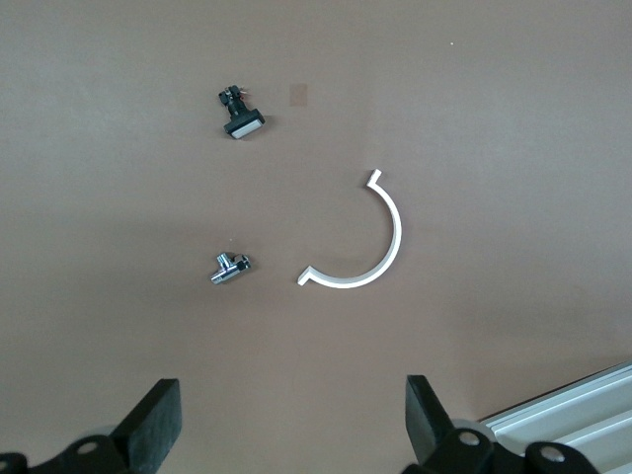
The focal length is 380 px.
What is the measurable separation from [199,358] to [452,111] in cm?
51.8

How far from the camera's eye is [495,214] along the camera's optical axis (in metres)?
0.544

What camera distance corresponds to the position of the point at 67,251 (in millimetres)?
561

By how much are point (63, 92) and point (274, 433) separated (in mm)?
590

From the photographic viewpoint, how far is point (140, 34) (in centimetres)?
50.8

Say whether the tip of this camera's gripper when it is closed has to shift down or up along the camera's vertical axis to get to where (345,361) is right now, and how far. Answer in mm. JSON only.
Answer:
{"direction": "down", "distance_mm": 123}

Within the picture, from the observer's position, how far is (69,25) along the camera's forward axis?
508 mm

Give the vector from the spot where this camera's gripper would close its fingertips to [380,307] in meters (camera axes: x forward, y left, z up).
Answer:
(0.406, -0.102, -0.037)

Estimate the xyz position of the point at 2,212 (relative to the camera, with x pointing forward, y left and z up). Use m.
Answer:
(0.553, 0.461, 0.041)

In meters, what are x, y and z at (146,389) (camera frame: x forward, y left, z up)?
(0.598, 0.271, -0.234)

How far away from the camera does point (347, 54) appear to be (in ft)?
1.672

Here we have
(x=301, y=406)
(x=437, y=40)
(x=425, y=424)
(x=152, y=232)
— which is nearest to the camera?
(x=425, y=424)

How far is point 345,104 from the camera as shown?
0.521 m

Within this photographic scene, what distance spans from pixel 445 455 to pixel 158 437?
0.309 feet

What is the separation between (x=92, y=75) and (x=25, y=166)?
0.164 metres

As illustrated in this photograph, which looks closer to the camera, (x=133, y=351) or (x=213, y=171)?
(x=213, y=171)

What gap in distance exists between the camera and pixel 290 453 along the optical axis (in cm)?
61.4

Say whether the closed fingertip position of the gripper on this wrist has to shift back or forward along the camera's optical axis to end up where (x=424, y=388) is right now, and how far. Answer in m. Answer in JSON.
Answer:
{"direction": "back", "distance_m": 0.028}

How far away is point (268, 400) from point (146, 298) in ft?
0.800

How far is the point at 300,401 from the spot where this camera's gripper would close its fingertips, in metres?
0.474

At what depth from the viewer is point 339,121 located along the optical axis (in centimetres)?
52.5

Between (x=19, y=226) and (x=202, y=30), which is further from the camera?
(x=19, y=226)

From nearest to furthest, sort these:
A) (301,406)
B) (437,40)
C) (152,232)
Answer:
(437,40) < (152,232) < (301,406)

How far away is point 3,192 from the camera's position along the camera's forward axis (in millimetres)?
547

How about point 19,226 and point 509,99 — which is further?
point 19,226

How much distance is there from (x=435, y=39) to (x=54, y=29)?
509 mm

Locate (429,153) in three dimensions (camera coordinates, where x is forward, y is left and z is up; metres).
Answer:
(0.531, -0.153, 0.122)
